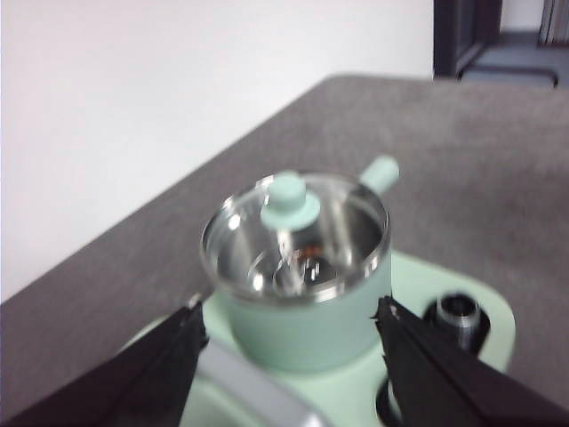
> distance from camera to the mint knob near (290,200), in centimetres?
31 cm
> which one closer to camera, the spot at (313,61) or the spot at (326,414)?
The spot at (326,414)
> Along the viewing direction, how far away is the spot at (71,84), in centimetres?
56 cm
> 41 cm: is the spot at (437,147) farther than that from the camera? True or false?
True
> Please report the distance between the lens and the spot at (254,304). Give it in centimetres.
29 cm
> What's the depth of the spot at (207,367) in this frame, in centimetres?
27 cm
